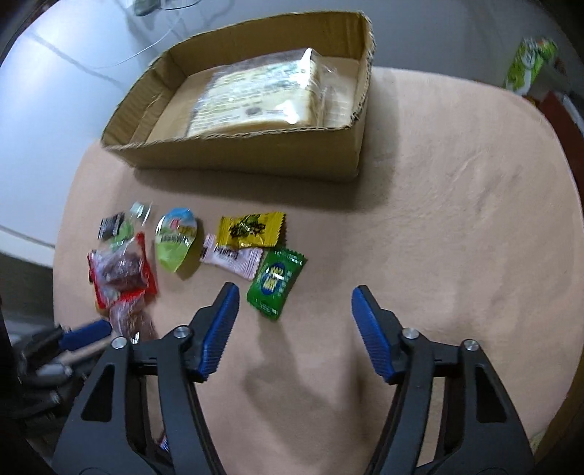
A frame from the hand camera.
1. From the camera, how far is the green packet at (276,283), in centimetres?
13.8
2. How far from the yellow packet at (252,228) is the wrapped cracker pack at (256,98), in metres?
0.094
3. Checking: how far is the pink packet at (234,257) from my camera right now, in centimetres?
15.1
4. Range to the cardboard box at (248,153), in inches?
5.0
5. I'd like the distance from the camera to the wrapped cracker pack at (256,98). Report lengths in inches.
5.6
